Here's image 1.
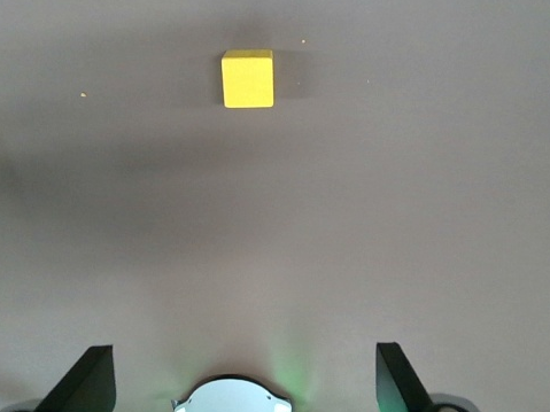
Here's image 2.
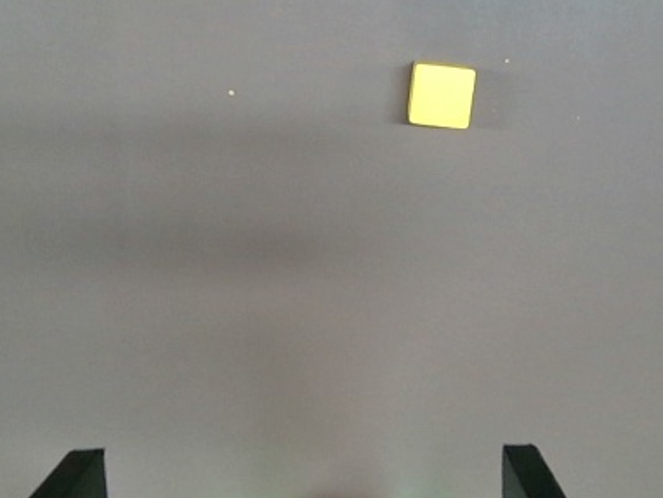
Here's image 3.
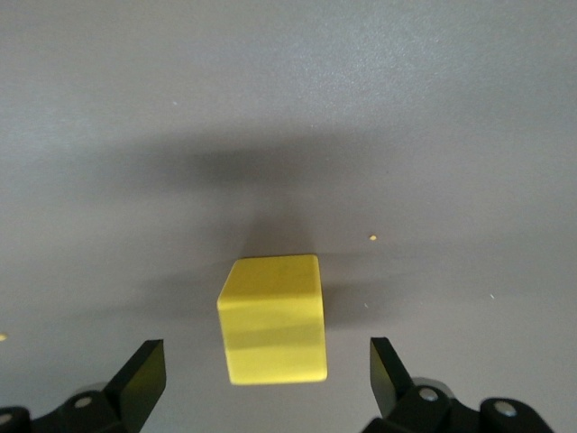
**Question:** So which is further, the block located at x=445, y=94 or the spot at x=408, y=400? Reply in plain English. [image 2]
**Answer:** I'd go with the spot at x=408, y=400.

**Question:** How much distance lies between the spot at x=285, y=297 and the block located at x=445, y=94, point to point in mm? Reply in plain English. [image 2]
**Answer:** Straight line: 256 millimetres.

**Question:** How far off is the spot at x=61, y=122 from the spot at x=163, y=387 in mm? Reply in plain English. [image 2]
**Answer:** About 290 millimetres, straight-line.

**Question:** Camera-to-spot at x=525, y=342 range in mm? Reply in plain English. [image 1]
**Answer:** Approximately 665 millimetres.

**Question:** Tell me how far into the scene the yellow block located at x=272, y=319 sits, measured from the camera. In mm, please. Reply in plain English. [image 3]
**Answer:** It's 167 millimetres away.

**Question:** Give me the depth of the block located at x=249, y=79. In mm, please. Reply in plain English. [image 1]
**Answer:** Roughly 432 millimetres.

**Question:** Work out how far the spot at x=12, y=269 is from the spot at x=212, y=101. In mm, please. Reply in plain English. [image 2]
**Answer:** Somewhere around 275 millimetres.

